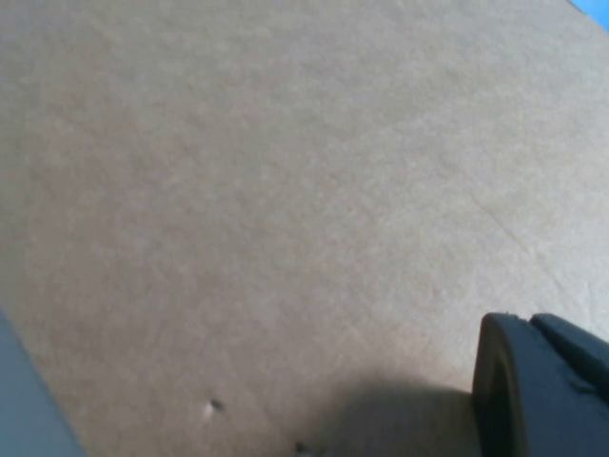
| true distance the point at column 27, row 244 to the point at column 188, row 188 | 3.4 centimeters. |
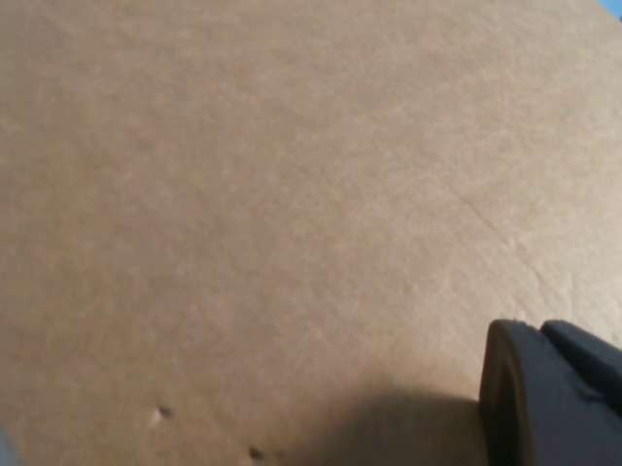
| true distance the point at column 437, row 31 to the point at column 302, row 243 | 10.7 centimeters. |
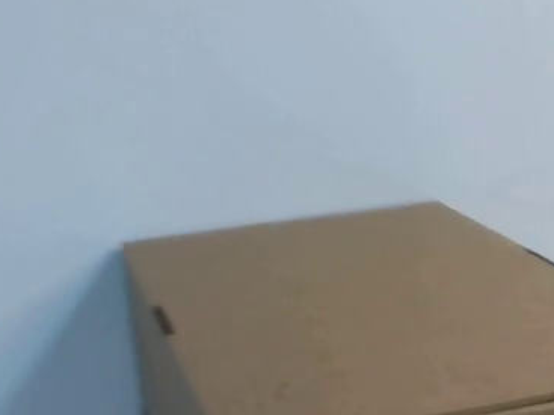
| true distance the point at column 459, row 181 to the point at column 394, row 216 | 7.3 centimeters. |
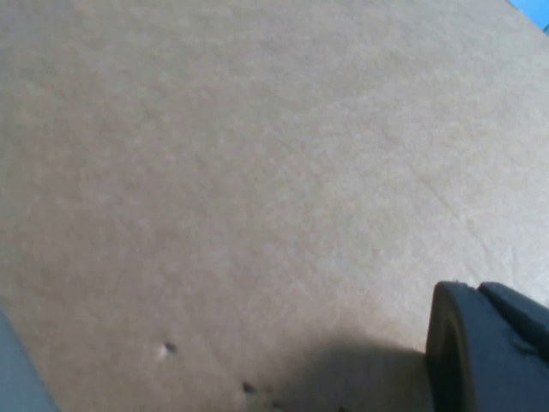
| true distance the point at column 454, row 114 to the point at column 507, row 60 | 6.4 centimeters. |
